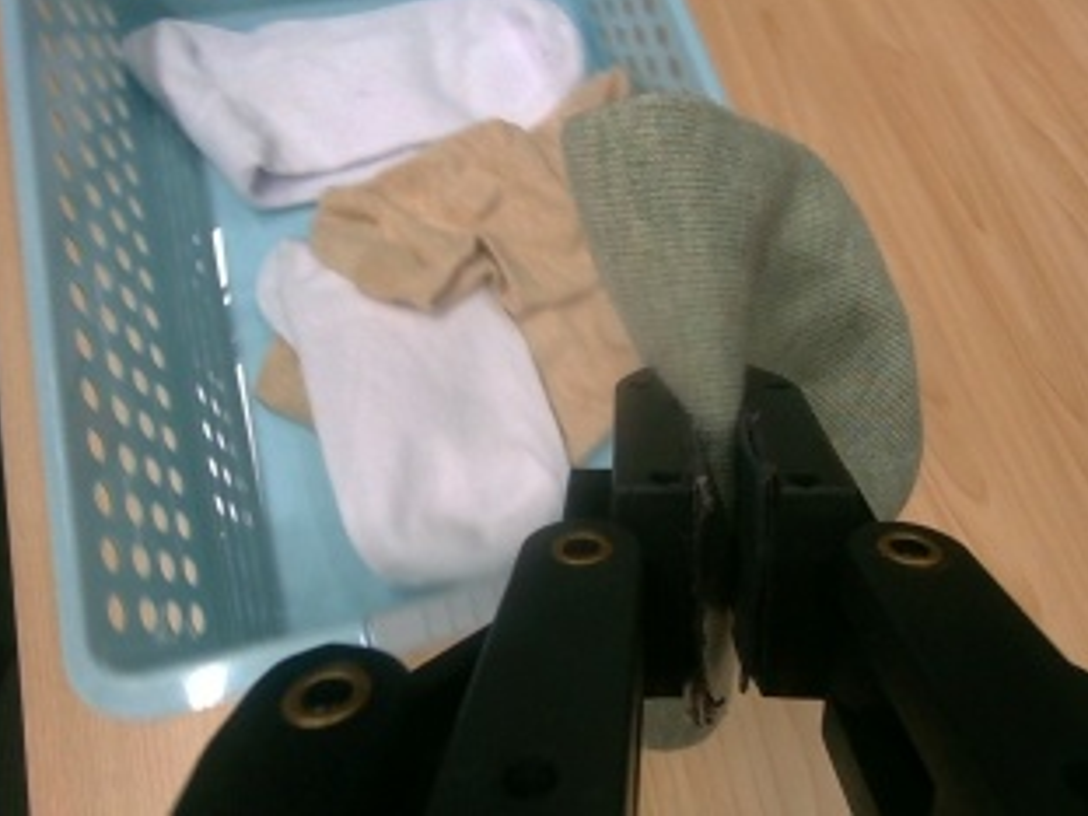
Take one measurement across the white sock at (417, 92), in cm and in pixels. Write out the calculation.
True size: about 16.3 cm
Edge pixels: (176, 118), (583, 75)
Size in pixels = sqrt((583 - 176)^2 + (118 - 75)^2) = 409 px
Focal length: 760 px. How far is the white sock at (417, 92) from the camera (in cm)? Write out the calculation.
Distance = focal length * true size / size in pixels = 760 * 16.3 / 409 = 30.3 cm
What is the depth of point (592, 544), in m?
0.07
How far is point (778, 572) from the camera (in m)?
0.07
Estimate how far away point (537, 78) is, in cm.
32.4
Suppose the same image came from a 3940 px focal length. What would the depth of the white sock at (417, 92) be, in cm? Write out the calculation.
Distance = focal length * true size / size in pixels = 3940 * 16.3 / 409 = 157.0 cm
